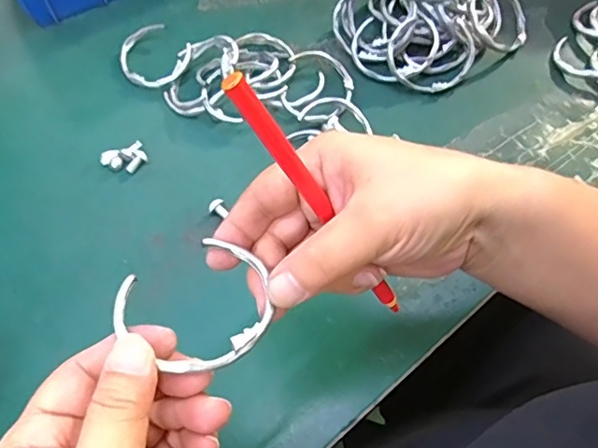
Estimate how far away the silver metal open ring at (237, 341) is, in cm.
22.2
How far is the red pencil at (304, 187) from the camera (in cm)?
23.7
